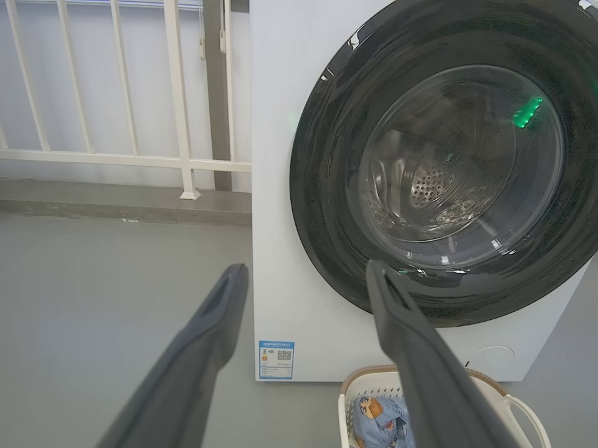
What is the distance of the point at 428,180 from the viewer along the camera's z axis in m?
0.454

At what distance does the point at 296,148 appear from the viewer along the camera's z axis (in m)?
0.367

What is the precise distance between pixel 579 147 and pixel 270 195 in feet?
1.320

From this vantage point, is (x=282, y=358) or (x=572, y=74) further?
(x=282, y=358)

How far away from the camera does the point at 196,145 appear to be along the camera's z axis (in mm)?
1073

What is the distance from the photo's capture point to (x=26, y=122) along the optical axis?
1.044m

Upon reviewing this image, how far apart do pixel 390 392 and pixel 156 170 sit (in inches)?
42.43

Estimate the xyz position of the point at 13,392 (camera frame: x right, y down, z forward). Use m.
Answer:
(-0.526, 0.312, 0.576)

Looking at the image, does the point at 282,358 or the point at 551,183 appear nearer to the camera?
the point at 551,183

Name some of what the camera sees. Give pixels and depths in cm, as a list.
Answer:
- white railing [105, 155]: 108.2 cm
- door [323, 186]: 39.1 cm

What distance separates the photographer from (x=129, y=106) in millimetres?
1006

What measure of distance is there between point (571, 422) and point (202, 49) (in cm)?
127.1

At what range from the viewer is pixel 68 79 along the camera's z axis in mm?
988

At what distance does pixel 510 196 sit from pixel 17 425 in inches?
35.12

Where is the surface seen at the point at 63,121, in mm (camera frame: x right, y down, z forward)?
(-790, -345, 1047)

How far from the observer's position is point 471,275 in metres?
0.462

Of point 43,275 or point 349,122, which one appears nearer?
point 349,122

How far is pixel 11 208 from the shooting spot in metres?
1.118
